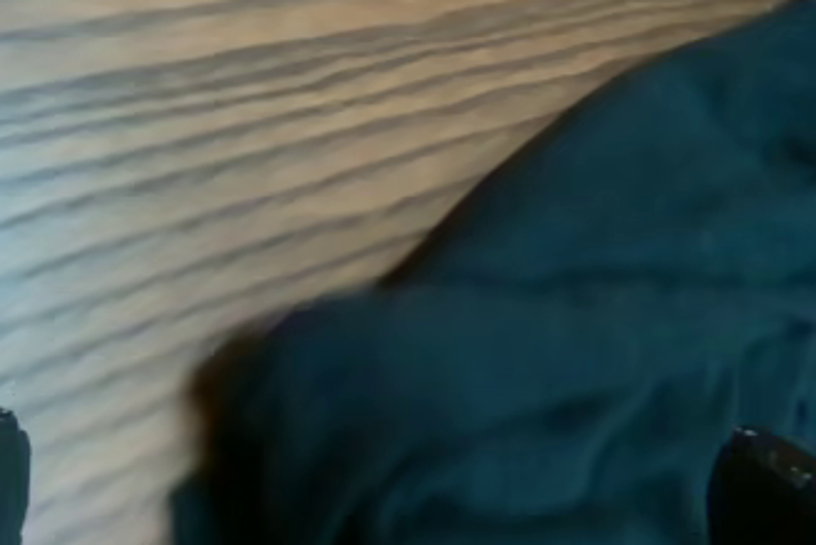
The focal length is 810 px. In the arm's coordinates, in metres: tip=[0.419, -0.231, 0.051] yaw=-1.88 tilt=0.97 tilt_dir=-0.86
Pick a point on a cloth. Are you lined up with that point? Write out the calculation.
Cloth: at (697, 277)
Spot straight below the gripper: (158, 447)
Offset right in the image ≈ 0.131 m
Offset up in the image ≈ 0.042 m
Image right, in the arm's axes = (cos(yaw), sin(yaw)) = (cos(-1.88), sin(-1.88)) = (-0.304, -0.953)
Image up, in the arm's axes = (-sin(yaw), cos(yaw)) = (0.953, -0.304)
Move = offset right × image right + offset up × image up = 0.131 × (-0.304, -0.953) + 0.042 × (0.953, -0.304) = (0.000, -0.138) m
Goal = tip + move = (0.419, -0.231) + (0.000, -0.138) = (0.419, -0.369) m
Length of the move = √(0.000² + (-0.138)²) = 0.138 m
Lined up (within 0.02 m)? 0.138 ≥ 0.02, so no
